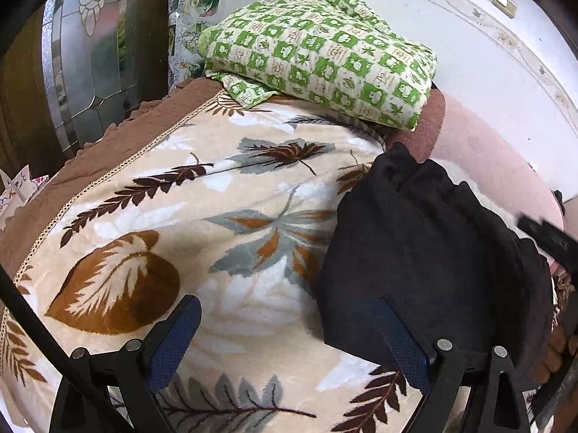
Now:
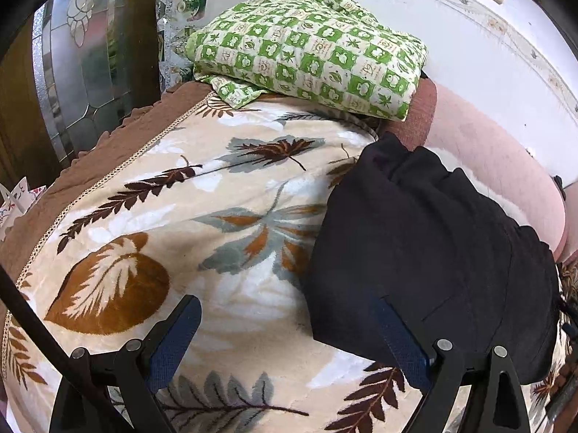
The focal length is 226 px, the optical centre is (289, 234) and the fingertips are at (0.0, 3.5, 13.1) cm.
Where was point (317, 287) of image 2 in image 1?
[327, 292]
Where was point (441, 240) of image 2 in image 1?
[448, 252]
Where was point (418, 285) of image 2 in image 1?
[427, 294]
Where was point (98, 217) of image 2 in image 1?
[104, 212]
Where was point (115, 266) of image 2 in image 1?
[124, 264]
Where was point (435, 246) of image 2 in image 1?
[443, 257]
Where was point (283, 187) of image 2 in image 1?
[295, 191]
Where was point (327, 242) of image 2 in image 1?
[337, 248]
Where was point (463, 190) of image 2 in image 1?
[468, 204]
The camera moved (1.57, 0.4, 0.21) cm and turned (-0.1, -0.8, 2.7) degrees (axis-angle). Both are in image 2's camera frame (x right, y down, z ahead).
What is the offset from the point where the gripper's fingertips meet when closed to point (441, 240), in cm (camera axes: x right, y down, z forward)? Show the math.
In image 1: (448, 252)
Lens distortion: too large to triangulate
Depth ~ 14.7 cm
Right of the camera ~ 11.9 cm
Down from the camera ~ 0.5 cm
From the fingertips = (right, down, depth) - fingertips = (11.9, 0.5, 14.7) - (0.0, 3.5, 13.1) = (11.9, -3.0, 1.6) cm
Between the fingers? no
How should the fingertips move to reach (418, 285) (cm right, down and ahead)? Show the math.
In image 1: (427, 294)
Lens distortion: too large to triangulate
Depth ~ 13.5 cm
Right of the camera ~ 8.9 cm
Down from the camera ~ 3.5 cm
From the fingertips = (right, down, depth) - fingertips = (8.9, 3.5, 13.5) - (0.0, 3.5, 13.1) = (8.9, 0.0, 0.4) cm
Between the fingers? no
